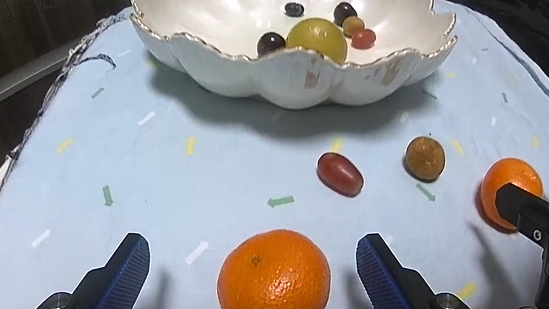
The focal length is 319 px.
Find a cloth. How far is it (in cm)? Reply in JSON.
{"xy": [162, 163], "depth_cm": 19.4}
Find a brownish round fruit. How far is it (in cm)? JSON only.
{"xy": [426, 158], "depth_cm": 17.2}
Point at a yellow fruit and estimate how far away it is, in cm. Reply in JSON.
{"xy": [316, 37], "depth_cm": 21.6}
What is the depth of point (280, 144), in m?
0.205
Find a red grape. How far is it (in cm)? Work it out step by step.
Location: (340, 173)
Edges: (319, 158), (360, 191)
Span in pixels = sqrt((360 - 319)^2 + (191 - 158)^2) = 53 px
Real span ≈ 3.1 cm
Distance = focal length * real span / span in pixels = 319 * 3.1 / 53 = 18.7 cm
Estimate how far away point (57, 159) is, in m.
0.194
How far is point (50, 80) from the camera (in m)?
0.453
